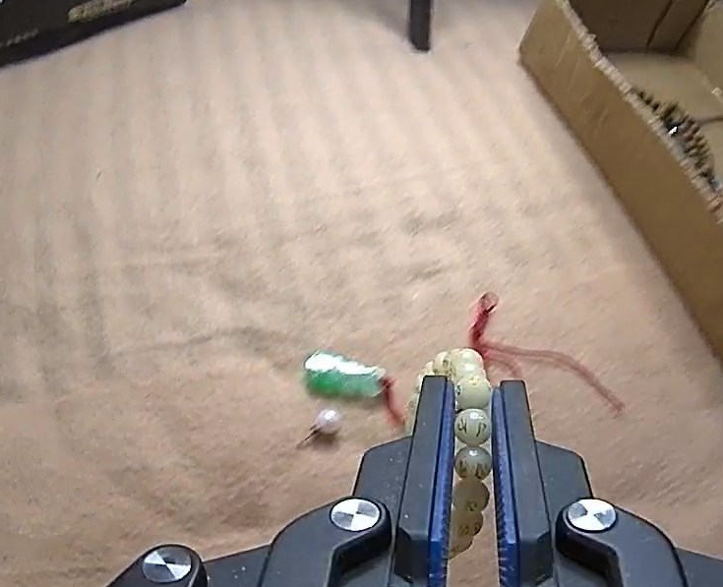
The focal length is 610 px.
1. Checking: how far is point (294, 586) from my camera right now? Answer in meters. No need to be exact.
0.07
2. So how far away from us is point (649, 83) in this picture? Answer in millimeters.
373
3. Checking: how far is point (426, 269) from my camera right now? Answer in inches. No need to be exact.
11
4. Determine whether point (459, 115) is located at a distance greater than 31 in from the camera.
no
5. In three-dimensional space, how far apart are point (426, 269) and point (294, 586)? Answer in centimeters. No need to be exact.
21
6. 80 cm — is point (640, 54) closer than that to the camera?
yes
